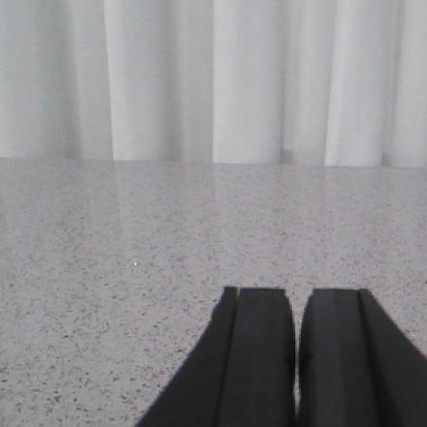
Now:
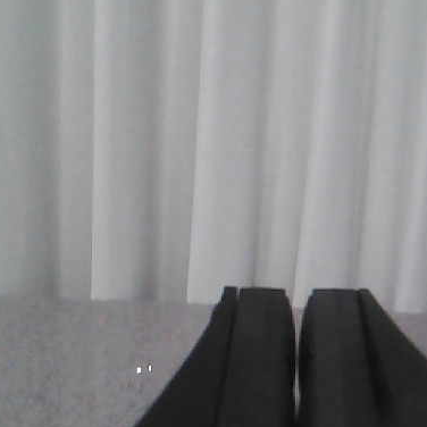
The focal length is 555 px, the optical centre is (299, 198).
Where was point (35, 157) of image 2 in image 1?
[44, 5]
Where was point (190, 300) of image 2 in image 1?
[216, 160]
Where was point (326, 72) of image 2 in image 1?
out of view
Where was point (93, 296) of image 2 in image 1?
[116, 157]
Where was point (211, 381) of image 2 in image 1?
on the gripper
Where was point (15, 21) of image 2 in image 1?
out of view
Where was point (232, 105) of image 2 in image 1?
out of view
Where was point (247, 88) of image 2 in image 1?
out of view
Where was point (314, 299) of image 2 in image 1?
on the gripper
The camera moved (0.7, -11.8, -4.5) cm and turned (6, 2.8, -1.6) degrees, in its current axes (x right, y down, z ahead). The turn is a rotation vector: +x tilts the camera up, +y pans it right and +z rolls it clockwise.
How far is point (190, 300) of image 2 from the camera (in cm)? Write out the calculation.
Same point in image 1: (216, 160)
Lens distortion: small
Without the rotation = (216, 160) rotated by (-6, -2.8, 1.6) degrees = (189, 215)
Parallax in y = 215 − 300 = -85 px
Pixels from centre = 215 − 198 = 17 px
Depth = (focal length × move down − pixels from centre × move ahead) / parallax = (555 × (-11.8) − 17 × (-4.5)) / (-85) = (-6549 − (-76.5)) / (-85) = -6472.5 / (-85) = 76.1 cm
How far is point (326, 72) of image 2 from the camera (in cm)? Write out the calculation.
Same point in image 1: out of view, so can't triangulate
Depth by eye ≈ 71.3 cm
